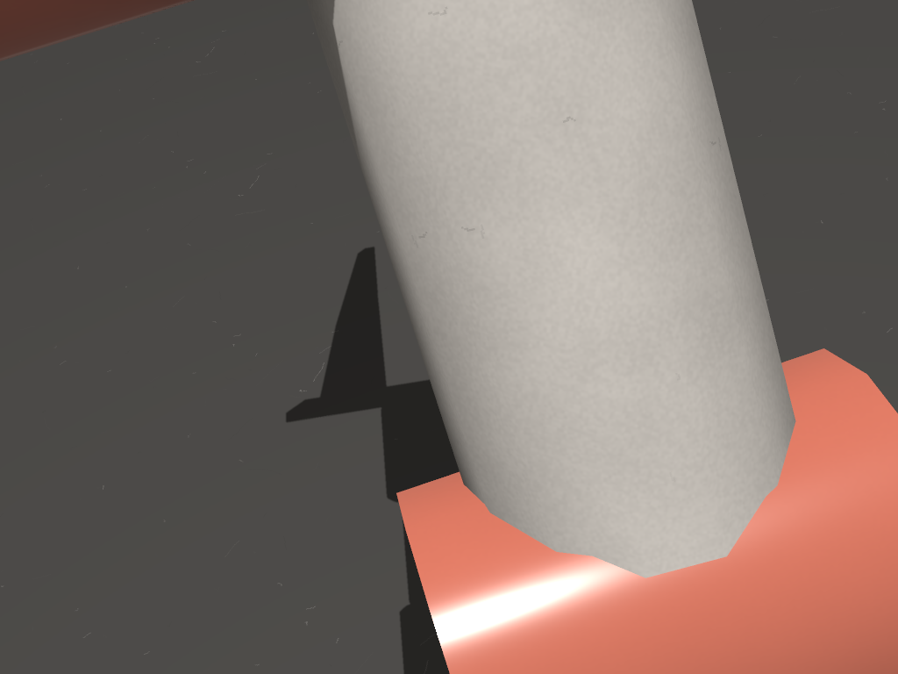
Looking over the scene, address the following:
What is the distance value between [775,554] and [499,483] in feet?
0.13

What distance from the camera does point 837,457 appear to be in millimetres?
179

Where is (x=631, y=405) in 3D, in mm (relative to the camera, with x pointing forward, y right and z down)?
(167, 25, 9)

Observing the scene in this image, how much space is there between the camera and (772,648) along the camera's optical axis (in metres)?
0.17

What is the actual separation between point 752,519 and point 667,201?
48 mm

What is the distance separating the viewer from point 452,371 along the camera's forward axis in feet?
0.58

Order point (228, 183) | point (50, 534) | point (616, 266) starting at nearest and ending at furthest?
point (616, 266), point (50, 534), point (228, 183)

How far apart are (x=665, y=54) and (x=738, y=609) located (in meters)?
0.08

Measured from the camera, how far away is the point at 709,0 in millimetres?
744

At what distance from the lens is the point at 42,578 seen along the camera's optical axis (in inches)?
20.10

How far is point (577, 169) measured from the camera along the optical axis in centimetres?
15.9

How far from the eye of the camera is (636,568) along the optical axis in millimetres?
173

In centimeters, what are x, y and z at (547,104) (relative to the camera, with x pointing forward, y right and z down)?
(15.7, 1.3, -3.0)

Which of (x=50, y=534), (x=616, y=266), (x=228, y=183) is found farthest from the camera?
(x=228, y=183)

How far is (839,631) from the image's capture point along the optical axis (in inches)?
6.72

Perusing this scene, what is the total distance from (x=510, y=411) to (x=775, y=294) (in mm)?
398

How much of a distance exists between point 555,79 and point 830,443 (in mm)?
69

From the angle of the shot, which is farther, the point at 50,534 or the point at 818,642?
the point at 50,534

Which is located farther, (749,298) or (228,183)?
(228,183)

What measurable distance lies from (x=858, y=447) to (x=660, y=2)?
0.231 ft

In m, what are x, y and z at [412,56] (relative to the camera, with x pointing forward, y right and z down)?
(0.158, -0.005, -0.036)

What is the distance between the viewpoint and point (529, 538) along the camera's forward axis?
179 mm

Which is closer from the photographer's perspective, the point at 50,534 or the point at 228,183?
the point at 50,534
